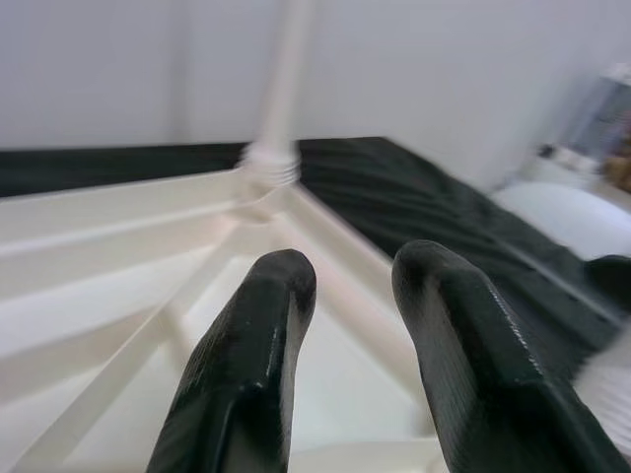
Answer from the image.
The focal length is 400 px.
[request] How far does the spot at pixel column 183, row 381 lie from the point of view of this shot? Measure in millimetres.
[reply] approximately 62 mm
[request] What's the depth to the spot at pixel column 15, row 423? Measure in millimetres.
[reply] approximately 161 mm
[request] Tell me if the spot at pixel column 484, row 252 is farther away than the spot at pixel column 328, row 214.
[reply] yes
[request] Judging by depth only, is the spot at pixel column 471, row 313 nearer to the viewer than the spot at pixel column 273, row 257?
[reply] yes
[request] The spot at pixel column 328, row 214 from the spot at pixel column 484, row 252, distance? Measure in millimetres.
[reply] approximately 200 mm
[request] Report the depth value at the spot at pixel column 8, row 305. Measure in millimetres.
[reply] approximately 205 mm
